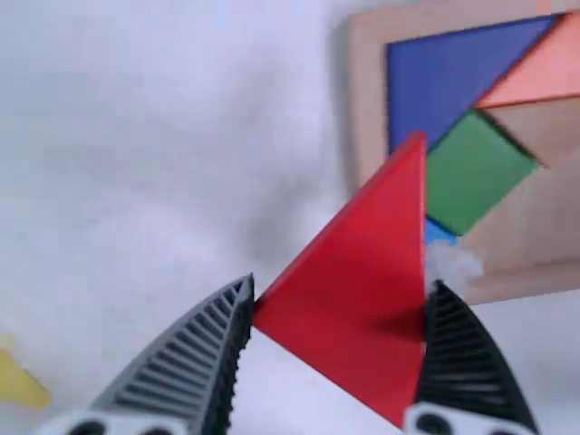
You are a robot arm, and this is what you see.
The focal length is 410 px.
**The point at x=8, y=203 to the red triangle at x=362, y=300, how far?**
14.2 cm

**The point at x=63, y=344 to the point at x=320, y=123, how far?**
16.5 cm

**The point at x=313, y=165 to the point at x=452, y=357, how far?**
8.2 cm

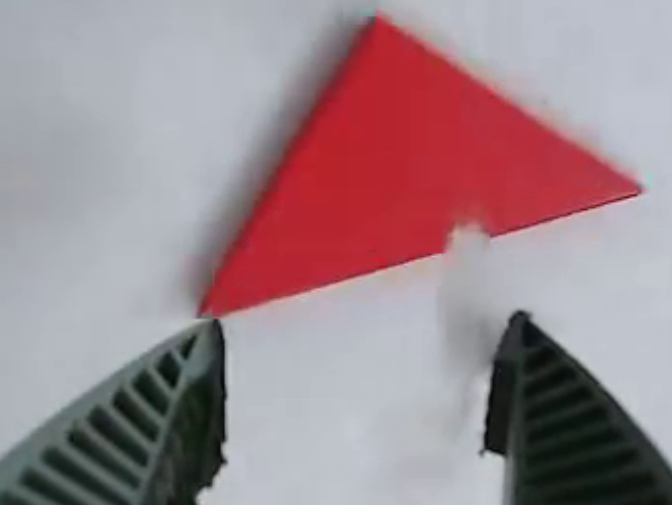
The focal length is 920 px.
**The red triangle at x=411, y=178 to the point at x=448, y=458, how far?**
5.9 cm

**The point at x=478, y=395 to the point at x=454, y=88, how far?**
6.3 cm

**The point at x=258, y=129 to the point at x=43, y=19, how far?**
4.6 cm

